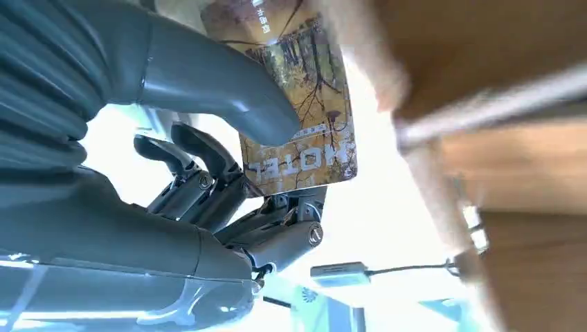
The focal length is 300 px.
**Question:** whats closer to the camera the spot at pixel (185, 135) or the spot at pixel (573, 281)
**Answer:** Going with the spot at pixel (573, 281).

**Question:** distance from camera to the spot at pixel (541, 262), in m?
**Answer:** The camera is 0.075 meters from the spot at pixel (541, 262).

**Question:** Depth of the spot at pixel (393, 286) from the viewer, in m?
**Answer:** Roughly 0.432 meters from the viewpoint.

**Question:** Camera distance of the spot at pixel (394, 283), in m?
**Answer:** The depth is 0.425 meters.

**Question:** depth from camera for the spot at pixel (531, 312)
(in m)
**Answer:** 0.071 meters, roughly.

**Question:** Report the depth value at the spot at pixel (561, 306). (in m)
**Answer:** Somewhere near 0.070 meters.

